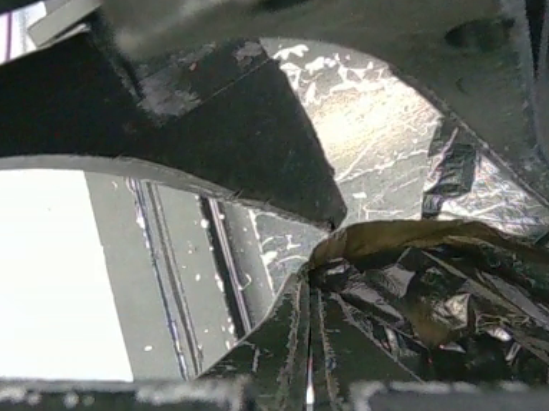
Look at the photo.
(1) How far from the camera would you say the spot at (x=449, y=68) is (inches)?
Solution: Around 3.0 inches.
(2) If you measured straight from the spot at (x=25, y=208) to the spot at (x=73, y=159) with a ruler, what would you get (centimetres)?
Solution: The distance is about 50.6 centimetres.
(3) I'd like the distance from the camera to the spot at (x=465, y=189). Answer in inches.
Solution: 13.4 inches.
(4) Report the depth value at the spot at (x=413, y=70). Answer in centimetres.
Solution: Maybe 7.7 centimetres.
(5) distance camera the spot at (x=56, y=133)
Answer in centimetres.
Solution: It's 11.0 centimetres away.
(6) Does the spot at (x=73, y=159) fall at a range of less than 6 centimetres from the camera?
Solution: no
